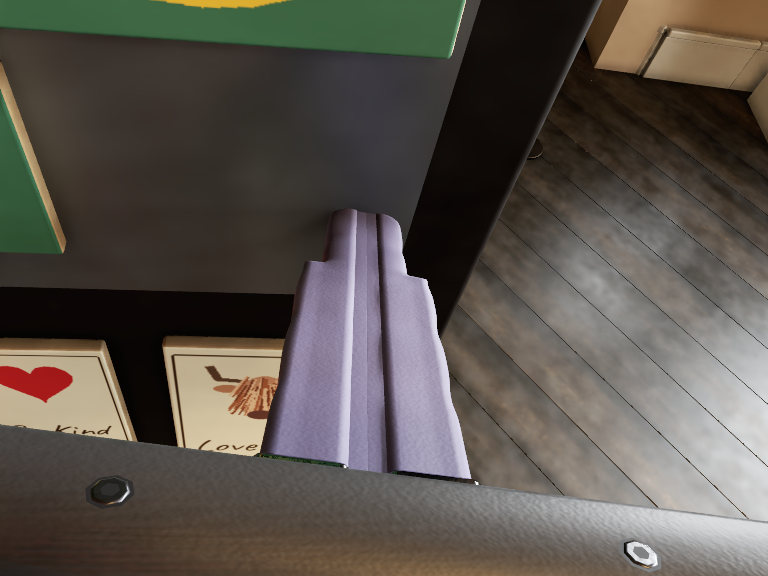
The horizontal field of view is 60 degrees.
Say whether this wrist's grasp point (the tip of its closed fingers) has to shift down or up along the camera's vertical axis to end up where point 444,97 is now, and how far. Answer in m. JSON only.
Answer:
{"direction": "up", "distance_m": 0.036}

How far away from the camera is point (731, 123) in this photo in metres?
2.047

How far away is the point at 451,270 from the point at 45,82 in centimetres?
13.7

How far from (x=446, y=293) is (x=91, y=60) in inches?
5.59

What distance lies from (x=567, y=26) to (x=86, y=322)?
0.192 metres

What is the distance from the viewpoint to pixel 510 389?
4.543 feet

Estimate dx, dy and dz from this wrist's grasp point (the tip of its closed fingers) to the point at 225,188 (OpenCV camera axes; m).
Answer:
(-0.038, -0.016, -0.018)

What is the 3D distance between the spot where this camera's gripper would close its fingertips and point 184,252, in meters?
0.057

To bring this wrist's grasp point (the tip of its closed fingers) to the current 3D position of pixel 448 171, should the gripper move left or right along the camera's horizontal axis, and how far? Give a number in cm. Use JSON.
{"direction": "right", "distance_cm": 2.6}

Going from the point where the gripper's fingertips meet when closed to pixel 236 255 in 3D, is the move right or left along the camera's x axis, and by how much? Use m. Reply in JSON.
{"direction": "left", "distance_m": 0.041}

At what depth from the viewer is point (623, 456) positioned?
134.1 cm

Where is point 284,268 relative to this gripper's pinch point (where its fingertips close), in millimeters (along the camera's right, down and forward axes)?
(-26, 6, 16)

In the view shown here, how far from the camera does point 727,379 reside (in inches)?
58.77

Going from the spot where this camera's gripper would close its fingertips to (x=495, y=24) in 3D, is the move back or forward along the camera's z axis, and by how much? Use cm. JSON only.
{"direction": "back", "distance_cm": 5.5}

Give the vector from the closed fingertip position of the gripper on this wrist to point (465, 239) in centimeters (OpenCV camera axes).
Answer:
(3.5, -0.3, 1.2)

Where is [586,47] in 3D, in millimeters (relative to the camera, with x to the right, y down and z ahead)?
(658, -781, 2148)

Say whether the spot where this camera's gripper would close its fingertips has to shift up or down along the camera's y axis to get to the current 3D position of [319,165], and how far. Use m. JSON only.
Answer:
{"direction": "up", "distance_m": 0.021}

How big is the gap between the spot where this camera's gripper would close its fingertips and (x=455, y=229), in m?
0.032

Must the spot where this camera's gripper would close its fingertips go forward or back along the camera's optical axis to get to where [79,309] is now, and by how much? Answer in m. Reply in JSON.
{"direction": "forward", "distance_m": 0.029}

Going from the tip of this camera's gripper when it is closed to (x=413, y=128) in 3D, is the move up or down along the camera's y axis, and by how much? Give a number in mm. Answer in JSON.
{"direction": "up", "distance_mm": 30}
